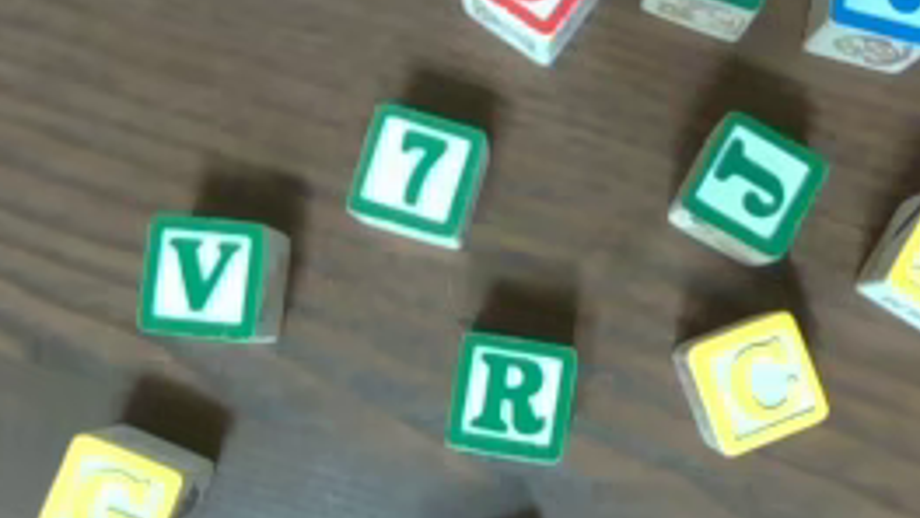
If the image were rotated 90 degrees clockwise, would the green picture cube located at x=505, y=411 be above or below the yellow cube located at x=746, y=365?
Above

Mirror the photo across its vertical centre line. From the yellow cube located at x=746, y=365, which way is the green picture cube located at x=505, y=411 now, right or left?
Right

